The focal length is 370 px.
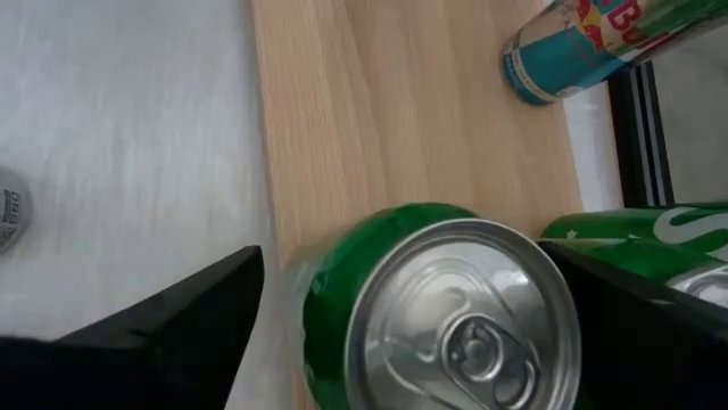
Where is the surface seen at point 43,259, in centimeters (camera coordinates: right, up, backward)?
(-17.2, -2.9, -19.6)

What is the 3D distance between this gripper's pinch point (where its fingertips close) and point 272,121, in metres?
0.119

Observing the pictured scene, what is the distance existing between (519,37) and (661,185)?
0.192 m

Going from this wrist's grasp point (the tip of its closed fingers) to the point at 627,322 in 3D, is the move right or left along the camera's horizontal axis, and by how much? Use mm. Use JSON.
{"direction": "right", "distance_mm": 41}

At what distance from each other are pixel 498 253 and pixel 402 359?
31mm

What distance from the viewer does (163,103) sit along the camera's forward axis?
0.726 feet

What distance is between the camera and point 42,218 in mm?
198

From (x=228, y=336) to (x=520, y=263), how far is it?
6.9 centimetres

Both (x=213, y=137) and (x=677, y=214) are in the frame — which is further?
(x=213, y=137)

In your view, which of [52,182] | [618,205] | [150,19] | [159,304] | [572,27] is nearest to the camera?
[159,304]

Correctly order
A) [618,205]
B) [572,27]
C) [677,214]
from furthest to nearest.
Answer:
[618,205]
[572,27]
[677,214]

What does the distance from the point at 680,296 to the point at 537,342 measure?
28 mm

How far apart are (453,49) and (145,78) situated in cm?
18.8

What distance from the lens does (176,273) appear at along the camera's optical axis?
21.2 centimetres

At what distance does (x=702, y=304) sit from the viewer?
66 millimetres

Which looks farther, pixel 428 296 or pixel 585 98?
pixel 585 98

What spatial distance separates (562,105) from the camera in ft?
0.798

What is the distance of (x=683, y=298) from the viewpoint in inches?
2.70

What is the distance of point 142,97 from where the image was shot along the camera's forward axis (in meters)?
0.218

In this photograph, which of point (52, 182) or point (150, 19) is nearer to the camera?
point (52, 182)

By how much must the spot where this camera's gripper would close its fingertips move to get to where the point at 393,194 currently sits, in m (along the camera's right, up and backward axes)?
(0.006, 0.025, -0.096)

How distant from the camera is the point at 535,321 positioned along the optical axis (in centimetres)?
8.0

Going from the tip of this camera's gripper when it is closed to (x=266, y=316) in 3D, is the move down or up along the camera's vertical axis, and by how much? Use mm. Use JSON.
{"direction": "down", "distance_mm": 48}

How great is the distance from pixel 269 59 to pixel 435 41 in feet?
0.329

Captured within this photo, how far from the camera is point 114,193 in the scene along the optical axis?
209 mm

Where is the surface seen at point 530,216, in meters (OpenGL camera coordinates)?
(0.103, -0.007, -0.227)

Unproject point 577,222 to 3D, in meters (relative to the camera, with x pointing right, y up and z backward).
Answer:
(0.118, -0.009, -0.202)
